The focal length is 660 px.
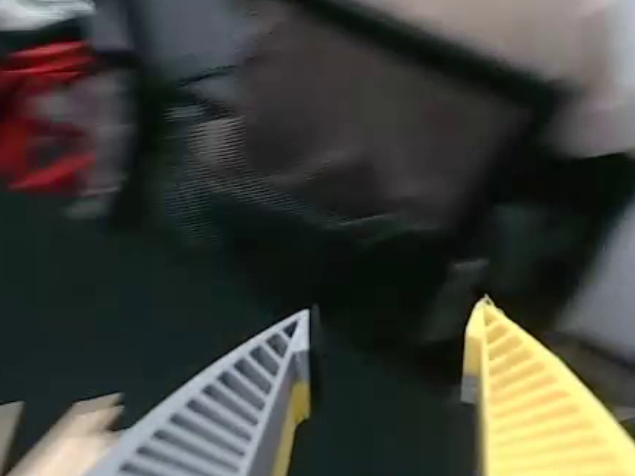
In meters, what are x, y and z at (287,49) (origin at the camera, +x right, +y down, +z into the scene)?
(-0.028, -0.174, 0.603)

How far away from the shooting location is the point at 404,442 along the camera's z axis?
1.481ft

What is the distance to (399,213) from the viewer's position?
654 millimetres

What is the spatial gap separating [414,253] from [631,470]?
593 millimetres

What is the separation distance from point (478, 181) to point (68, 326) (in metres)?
0.370

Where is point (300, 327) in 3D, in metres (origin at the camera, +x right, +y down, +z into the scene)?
(-0.003, 0.017, 0.124)

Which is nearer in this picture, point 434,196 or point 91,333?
point 91,333

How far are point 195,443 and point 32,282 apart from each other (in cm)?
40.9

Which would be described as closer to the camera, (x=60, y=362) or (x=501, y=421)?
(x=501, y=421)

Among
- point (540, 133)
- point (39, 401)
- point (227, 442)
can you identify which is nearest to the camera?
point (227, 442)

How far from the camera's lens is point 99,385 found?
0.412 m

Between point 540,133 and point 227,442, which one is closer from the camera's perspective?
point 227,442

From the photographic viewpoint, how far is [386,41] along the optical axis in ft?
1.798

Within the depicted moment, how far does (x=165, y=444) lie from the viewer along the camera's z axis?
0.312 ft

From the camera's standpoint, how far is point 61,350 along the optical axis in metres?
0.425

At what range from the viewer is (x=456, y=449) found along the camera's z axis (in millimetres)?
462

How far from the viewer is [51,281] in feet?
1.540

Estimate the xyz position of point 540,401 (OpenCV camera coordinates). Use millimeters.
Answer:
(34, 25, 100)

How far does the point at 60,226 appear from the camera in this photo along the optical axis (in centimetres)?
51.7

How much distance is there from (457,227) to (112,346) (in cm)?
34.8

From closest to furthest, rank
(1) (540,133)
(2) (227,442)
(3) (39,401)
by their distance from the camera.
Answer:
(2) (227,442) < (3) (39,401) < (1) (540,133)

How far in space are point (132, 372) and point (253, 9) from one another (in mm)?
342

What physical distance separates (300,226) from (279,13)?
0.219 meters
